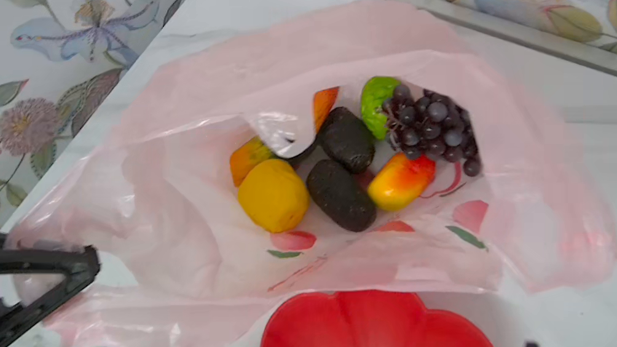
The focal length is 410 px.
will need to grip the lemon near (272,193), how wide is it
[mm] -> 66 mm
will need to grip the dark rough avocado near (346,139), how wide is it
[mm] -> 69 mm
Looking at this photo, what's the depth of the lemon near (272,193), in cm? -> 43.7 cm
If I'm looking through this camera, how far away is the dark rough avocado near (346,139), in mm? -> 460 mm
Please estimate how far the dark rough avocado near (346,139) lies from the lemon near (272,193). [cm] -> 9.9 cm
